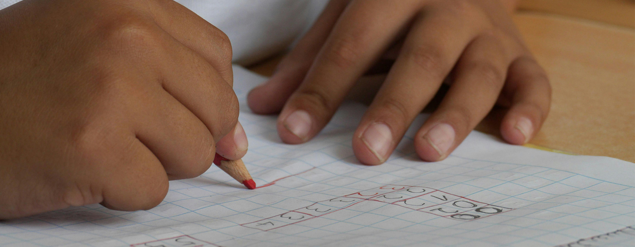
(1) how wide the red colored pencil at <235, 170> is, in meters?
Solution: approximately 0.008m
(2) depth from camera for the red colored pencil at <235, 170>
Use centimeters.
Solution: approximately 29.3cm
